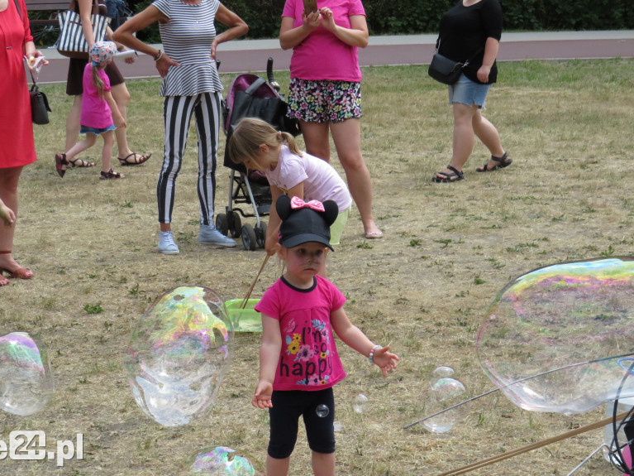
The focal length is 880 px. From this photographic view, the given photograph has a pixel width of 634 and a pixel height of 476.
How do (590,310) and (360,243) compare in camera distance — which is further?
(360,243)

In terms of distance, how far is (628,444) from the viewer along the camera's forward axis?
2.72 meters

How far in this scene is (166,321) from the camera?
10.6ft

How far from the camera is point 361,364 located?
4030 mm

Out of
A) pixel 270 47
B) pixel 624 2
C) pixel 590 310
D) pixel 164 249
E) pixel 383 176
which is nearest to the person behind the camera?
pixel 590 310

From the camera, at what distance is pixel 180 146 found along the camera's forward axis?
229 inches

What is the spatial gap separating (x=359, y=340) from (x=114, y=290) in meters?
2.65

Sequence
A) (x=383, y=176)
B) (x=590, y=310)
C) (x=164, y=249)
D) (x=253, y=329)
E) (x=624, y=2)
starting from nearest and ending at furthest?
1. (x=590, y=310)
2. (x=253, y=329)
3. (x=164, y=249)
4. (x=383, y=176)
5. (x=624, y=2)

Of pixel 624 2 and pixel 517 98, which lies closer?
pixel 517 98

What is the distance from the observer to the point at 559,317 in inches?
108

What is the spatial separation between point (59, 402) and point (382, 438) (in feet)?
4.58

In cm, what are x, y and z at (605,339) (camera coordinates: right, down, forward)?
(88, 31, 263)

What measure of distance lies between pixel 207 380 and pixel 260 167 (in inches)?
50.7

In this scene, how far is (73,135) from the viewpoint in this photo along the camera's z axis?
8.44 m

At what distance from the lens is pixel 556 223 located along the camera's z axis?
6217 millimetres

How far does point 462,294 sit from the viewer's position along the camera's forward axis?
489 cm

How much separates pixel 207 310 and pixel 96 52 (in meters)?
4.78

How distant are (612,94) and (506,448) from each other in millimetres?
9749

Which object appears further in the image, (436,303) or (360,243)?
(360,243)

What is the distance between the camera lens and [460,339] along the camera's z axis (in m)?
4.26

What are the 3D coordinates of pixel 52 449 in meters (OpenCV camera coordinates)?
(-1.01, 0.80, 3.40)

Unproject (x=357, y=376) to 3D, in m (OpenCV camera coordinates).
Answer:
(0.18, 0.61, 3.91)

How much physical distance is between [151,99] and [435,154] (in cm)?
531
